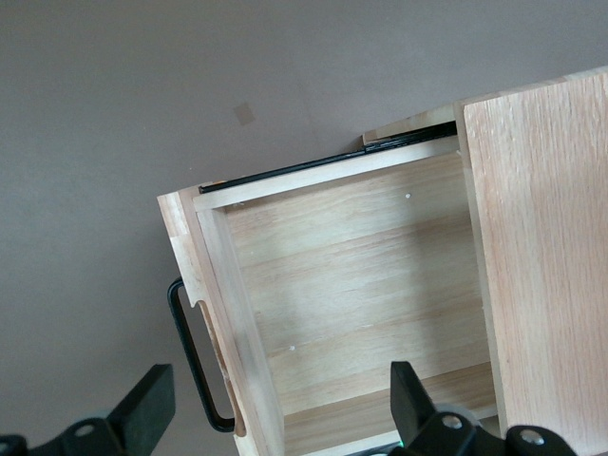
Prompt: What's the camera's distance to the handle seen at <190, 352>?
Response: 35.2 cm.

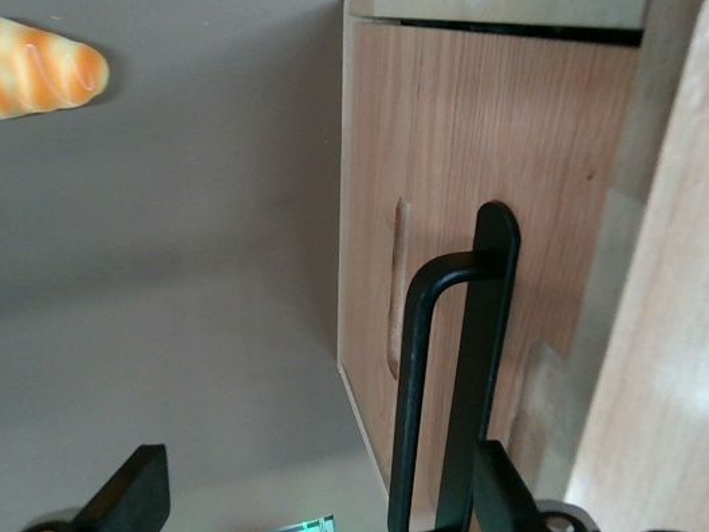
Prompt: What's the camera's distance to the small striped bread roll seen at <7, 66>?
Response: 32.3 cm.

